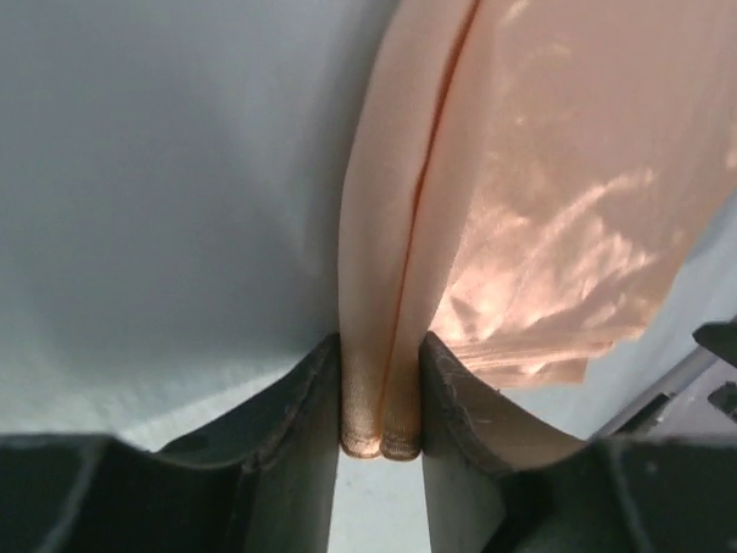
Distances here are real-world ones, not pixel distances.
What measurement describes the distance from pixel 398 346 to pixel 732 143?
0.236m

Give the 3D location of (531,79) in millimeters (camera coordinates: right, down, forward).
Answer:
(45, -54, 144)

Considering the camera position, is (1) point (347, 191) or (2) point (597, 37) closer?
(1) point (347, 191)

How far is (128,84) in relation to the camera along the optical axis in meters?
0.080

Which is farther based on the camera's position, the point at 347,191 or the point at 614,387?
the point at 614,387

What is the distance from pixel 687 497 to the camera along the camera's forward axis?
31 millimetres

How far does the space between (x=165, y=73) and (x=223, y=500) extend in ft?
0.212

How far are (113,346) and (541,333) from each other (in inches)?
7.31

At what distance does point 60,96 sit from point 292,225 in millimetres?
51

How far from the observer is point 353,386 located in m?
0.140

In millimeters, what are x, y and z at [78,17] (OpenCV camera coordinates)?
(-39, -35, 71)

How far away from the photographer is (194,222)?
0.326 feet

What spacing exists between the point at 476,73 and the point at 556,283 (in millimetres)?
119

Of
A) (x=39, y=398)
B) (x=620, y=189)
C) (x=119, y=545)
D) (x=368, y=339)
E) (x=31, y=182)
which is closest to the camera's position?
(x=119, y=545)

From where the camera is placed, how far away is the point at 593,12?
144 mm

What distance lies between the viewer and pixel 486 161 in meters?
0.148

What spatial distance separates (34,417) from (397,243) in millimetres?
86

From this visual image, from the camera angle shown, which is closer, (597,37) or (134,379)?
(134,379)

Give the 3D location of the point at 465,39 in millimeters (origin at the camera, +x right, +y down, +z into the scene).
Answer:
(22, -54, 119)

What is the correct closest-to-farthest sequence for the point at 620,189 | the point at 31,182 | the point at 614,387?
the point at 31,182, the point at 620,189, the point at 614,387

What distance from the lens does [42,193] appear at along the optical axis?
0.080 meters

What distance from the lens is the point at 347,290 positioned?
0.132 metres

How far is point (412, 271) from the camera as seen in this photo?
0.140 m
